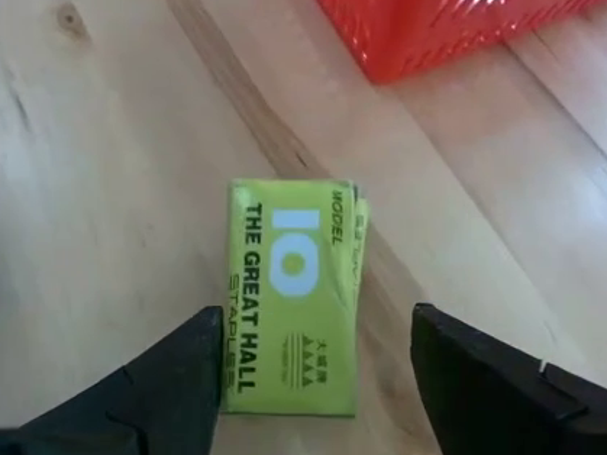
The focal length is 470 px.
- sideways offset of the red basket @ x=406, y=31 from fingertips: 1.0 in right.
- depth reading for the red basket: 5.5 in.
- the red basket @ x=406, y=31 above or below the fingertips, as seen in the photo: Above.
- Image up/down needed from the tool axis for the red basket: Up.
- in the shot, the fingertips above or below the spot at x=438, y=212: Below.
